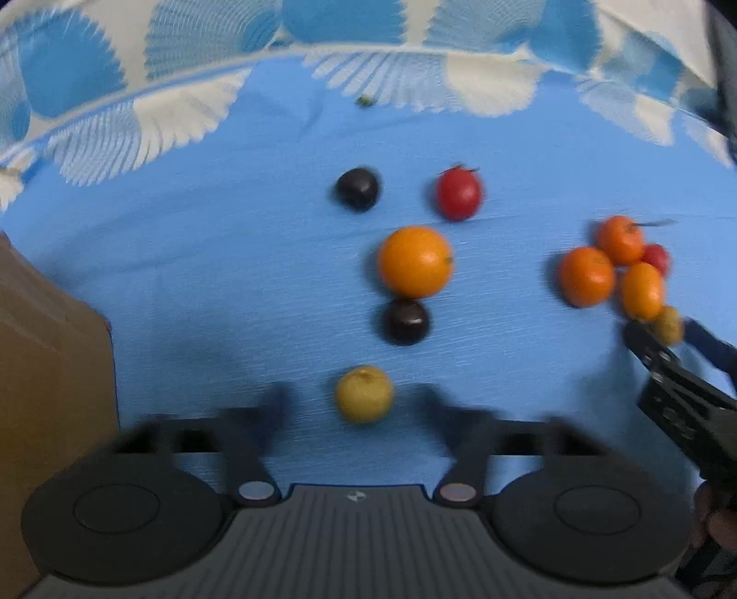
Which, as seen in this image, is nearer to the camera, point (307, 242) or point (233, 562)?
point (233, 562)

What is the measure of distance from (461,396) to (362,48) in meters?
0.333

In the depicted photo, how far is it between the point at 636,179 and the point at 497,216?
19.8 cm

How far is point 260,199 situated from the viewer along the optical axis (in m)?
0.204

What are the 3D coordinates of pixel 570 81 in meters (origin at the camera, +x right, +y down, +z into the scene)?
(0.258, -0.279, 0.291)

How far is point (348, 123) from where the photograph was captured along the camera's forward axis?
0.766ft

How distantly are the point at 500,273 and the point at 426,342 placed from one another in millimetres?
64

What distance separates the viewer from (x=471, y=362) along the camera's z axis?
0.168 meters

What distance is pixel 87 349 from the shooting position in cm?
14.2

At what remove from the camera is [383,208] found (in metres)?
0.203

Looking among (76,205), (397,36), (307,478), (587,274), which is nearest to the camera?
(307,478)

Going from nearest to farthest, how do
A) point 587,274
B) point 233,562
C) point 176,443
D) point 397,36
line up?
point 233,562
point 176,443
point 587,274
point 397,36

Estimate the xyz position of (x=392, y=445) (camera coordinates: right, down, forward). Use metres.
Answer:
(0.015, 0.064, 0.151)

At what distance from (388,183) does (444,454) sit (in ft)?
0.535

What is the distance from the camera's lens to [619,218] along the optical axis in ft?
0.601

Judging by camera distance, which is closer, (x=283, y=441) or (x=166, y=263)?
(x=283, y=441)

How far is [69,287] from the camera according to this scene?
0.179 m

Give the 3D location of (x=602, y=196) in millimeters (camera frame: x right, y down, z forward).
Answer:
(200, -92, 220)

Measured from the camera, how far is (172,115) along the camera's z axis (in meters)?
0.231

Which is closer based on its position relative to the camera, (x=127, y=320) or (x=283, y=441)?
(x=283, y=441)

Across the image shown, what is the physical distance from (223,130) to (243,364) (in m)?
0.185

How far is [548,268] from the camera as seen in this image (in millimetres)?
191

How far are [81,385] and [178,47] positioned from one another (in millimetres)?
311
